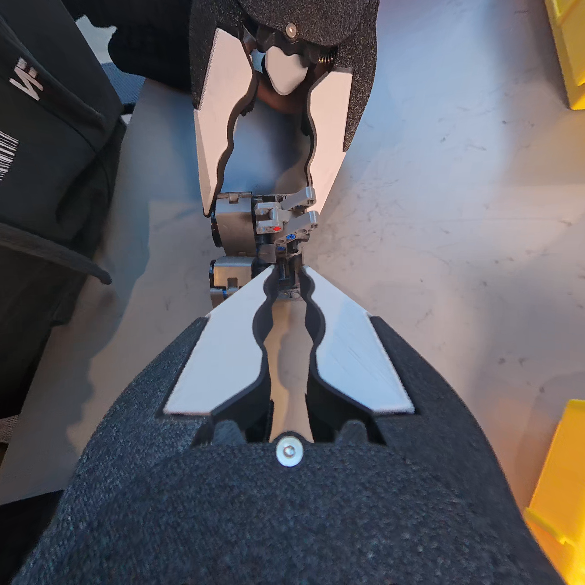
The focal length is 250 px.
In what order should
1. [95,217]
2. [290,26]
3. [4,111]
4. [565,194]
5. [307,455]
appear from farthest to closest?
[95,217]
[565,194]
[4,111]
[290,26]
[307,455]

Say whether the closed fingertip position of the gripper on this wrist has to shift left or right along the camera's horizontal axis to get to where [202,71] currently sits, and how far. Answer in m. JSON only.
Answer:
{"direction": "left", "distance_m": 0.052}

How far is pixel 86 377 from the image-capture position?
0.205 meters

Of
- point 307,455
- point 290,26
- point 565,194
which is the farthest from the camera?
point 565,194

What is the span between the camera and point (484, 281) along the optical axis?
18.0 centimetres

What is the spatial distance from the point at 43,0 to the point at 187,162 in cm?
13.3

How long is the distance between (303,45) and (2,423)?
381 mm

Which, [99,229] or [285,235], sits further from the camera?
[99,229]

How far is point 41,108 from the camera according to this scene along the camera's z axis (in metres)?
0.172

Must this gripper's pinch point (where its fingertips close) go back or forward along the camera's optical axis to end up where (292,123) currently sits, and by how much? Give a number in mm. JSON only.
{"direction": "forward", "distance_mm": 84}

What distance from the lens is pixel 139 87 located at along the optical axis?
28.9cm

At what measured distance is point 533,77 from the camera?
213 millimetres

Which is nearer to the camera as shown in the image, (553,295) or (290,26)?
(290,26)

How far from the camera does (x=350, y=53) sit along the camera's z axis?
14.2 cm

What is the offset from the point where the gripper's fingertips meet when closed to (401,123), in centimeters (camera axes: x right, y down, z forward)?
(9.8, -13.7, 6.8)

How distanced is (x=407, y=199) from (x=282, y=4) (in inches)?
5.71

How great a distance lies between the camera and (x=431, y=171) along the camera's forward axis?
0.675 feet

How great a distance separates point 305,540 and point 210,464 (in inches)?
0.86

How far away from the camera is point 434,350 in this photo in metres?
0.174

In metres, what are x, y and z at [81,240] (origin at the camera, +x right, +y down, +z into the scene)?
(-0.184, -0.046, 0.214)

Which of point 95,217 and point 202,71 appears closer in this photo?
point 202,71

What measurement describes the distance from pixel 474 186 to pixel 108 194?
327 millimetres

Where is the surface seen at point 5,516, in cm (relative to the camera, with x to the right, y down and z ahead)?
(-20.5, 15.9, 17.5)

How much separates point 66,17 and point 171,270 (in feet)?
0.714

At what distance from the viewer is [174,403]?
0.065m

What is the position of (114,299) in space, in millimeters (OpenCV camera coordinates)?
(-159, 7, 218)

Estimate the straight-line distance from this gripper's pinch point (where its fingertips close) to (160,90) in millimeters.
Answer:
281
